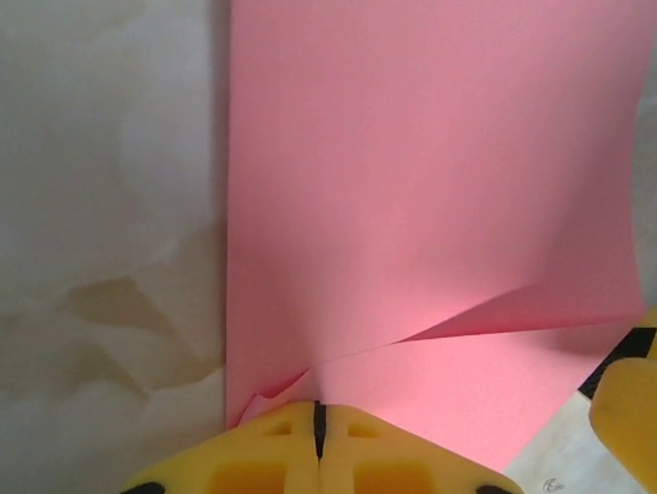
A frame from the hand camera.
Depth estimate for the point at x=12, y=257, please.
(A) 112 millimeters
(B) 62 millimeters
B
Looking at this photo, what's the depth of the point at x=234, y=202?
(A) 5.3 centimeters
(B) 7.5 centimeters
B
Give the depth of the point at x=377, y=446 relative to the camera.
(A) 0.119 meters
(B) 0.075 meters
B
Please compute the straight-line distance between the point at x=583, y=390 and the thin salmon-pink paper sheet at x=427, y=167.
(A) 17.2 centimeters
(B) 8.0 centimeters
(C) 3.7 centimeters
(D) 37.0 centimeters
B
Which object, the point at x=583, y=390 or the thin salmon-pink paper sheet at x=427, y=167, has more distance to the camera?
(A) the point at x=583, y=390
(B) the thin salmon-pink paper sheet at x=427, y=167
A
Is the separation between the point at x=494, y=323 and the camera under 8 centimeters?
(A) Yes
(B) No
B
